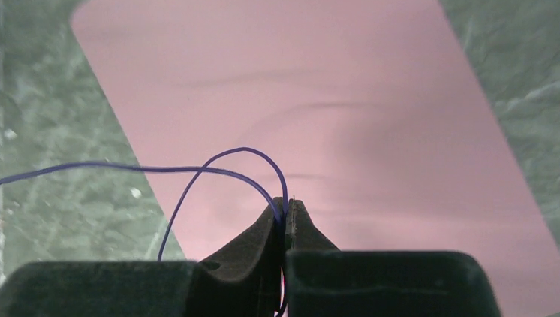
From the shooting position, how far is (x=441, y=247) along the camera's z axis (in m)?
0.193

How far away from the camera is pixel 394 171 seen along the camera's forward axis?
0.643 feet

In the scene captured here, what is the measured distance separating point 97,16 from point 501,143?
0.275 meters

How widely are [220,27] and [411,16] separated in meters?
0.119

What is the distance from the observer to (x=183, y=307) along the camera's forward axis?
0.032 m

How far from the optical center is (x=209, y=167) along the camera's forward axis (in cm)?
22.3

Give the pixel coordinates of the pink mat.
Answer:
[314,85]

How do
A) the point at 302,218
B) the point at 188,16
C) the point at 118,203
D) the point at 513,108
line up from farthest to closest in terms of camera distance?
the point at 118,203 → the point at 188,16 → the point at 513,108 → the point at 302,218

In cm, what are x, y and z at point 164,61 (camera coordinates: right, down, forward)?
(-7.8, -6.5, 22.5)

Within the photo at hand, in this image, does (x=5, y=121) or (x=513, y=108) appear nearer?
(x=513, y=108)

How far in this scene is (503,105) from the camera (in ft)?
0.593

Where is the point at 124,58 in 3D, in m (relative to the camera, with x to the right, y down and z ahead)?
(-0.107, -0.068, 0.231)

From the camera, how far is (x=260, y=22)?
208 millimetres

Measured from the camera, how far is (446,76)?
0.186 m

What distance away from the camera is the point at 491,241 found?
186 mm

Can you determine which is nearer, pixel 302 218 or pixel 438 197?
pixel 302 218

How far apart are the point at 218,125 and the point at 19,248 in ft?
0.637

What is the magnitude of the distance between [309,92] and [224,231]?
4.30 inches
